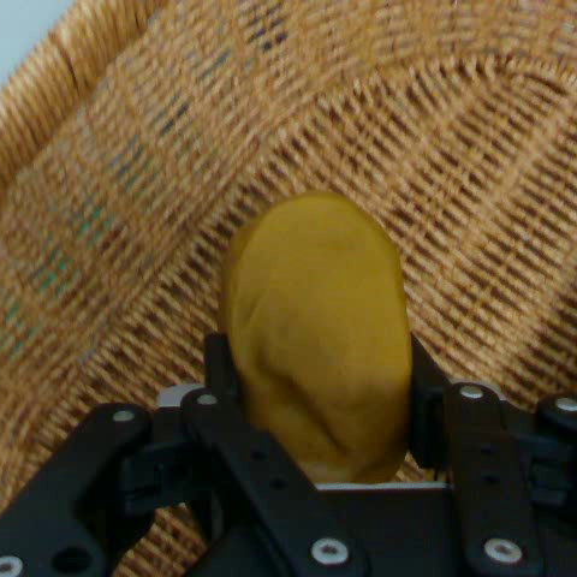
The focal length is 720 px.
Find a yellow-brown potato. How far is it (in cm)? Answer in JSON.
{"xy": [319, 331], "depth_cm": 16.7}
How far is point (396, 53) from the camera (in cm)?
24.9
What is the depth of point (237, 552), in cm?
10.2
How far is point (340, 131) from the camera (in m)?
0.247
